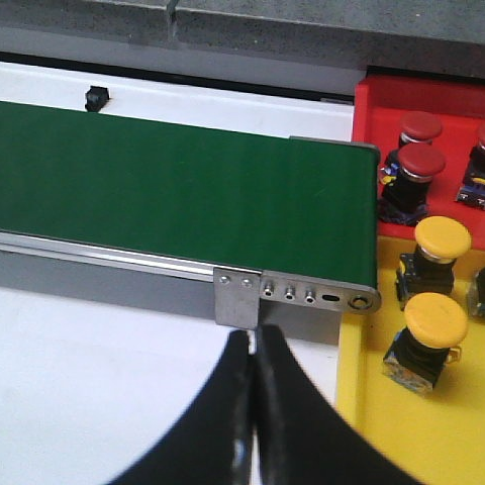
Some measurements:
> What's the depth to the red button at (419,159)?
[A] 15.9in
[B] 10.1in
A
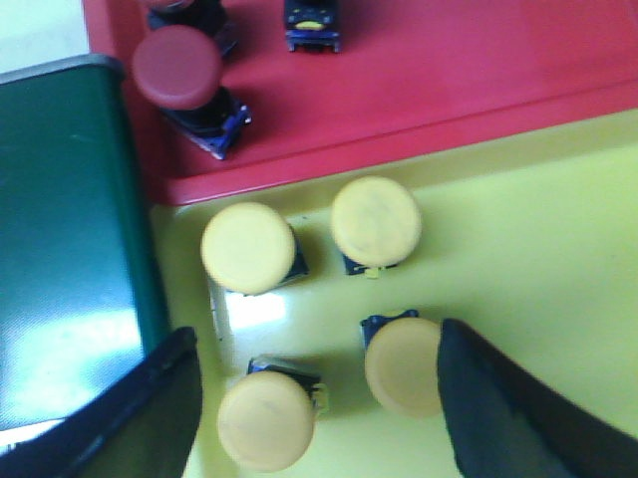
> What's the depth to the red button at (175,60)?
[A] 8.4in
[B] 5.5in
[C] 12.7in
A
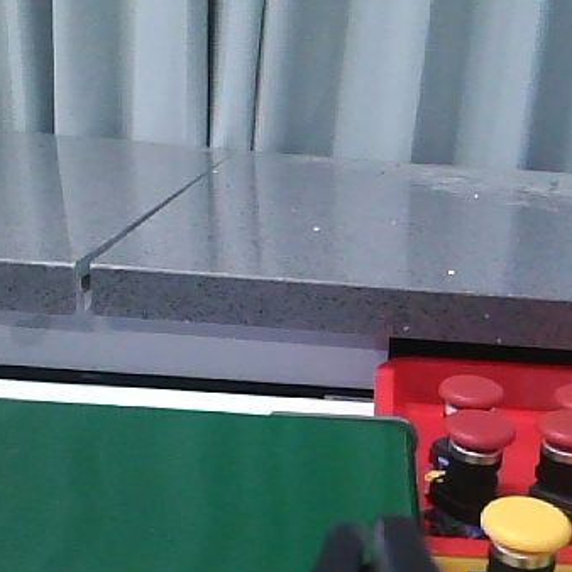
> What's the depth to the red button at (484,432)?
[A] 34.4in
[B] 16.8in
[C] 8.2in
B
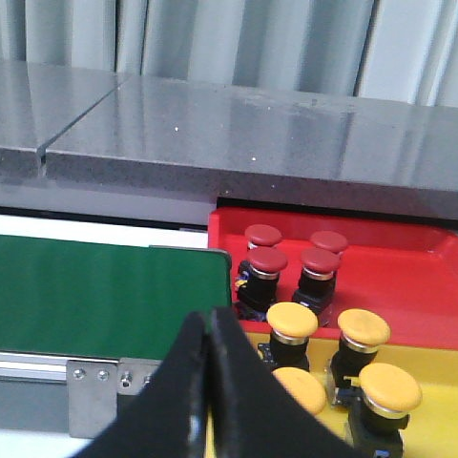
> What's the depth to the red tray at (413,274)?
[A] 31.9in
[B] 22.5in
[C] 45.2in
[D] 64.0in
B
